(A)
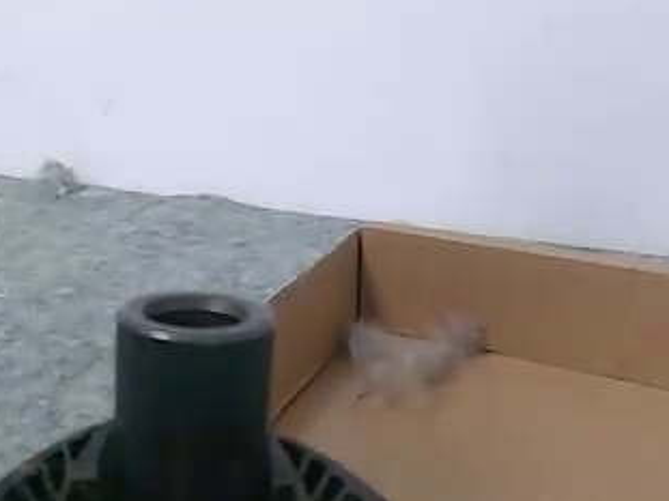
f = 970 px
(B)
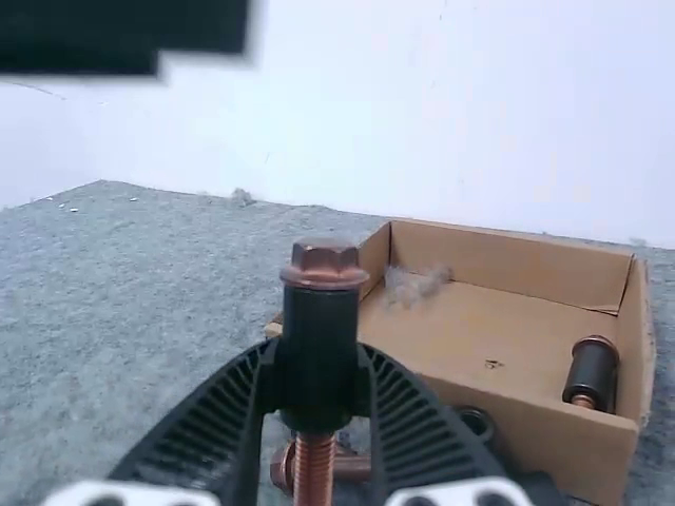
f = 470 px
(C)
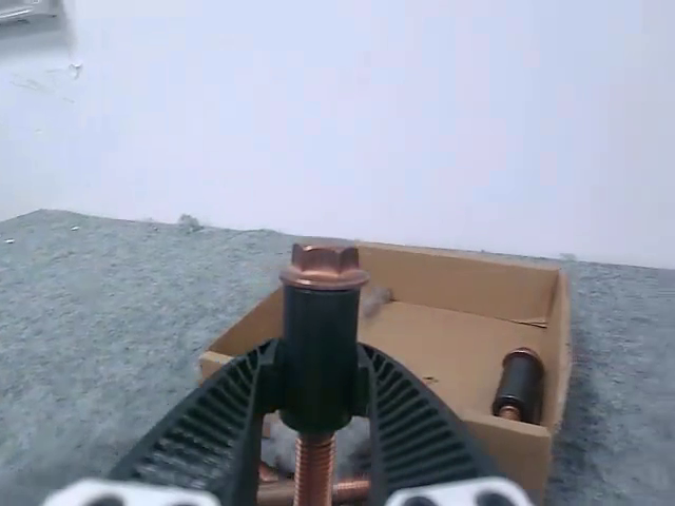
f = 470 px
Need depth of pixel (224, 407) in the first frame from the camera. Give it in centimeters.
10.7cm.
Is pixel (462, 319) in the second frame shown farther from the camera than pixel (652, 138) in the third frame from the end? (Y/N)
N.
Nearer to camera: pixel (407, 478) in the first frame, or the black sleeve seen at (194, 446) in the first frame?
The black sleeve seen at (194, 446) in the first frame.
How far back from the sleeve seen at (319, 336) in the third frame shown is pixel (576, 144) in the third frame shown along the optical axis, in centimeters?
27.3cm.
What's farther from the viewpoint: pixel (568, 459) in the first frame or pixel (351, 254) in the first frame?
Pixel (351, 254) in the first frame.
